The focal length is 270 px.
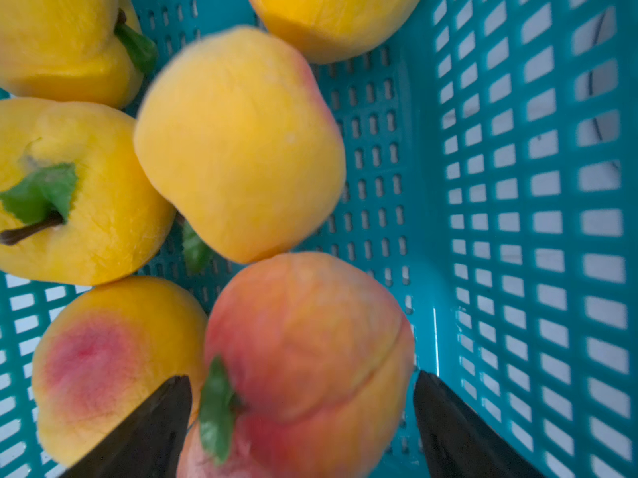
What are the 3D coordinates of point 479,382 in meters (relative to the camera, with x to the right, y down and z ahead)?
(0.075, 0.064, 0.132)

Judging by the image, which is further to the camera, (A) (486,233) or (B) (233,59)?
(A) (486,233)

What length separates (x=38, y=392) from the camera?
0.098 meters

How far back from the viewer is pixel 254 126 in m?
0.083

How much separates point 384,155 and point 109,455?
149mm

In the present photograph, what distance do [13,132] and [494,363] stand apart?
0.684 ft

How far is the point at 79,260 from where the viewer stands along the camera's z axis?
103mm

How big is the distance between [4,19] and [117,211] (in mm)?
73

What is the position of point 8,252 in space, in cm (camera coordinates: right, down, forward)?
(-12.0, 0.5, 9.5)

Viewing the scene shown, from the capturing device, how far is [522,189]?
97 mm

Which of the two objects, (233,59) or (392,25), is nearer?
(233,59)

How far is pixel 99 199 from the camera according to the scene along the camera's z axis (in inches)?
3.84

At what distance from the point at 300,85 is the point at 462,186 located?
3.29 inches

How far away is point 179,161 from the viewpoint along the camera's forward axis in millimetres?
86

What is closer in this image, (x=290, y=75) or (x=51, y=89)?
(x=290, y=75)

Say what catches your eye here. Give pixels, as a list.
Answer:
- red-orange peach [299,331]

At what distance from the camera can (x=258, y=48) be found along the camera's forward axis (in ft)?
0.283

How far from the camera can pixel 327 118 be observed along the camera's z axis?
0.096 m
